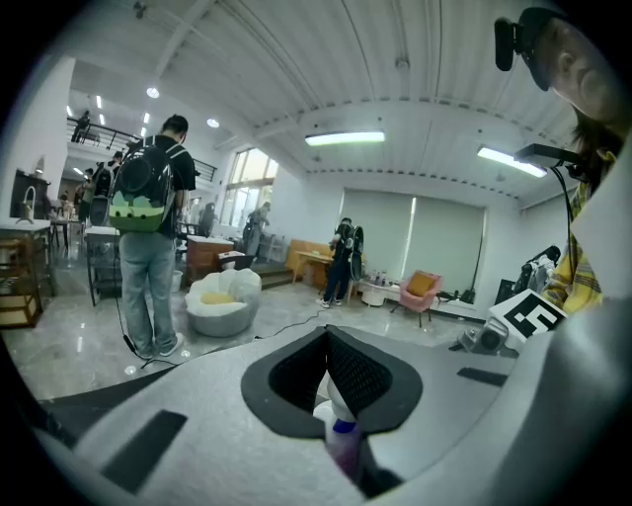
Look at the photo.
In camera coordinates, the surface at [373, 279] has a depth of three hundred twenty-five centimetres.
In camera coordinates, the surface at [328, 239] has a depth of three hundred eighty-three centimetres.
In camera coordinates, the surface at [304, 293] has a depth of three hundred two centimetres.
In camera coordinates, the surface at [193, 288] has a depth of one hundred thirty-two centimetres.
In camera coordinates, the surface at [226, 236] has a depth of three hundred ninety-five centimetres.
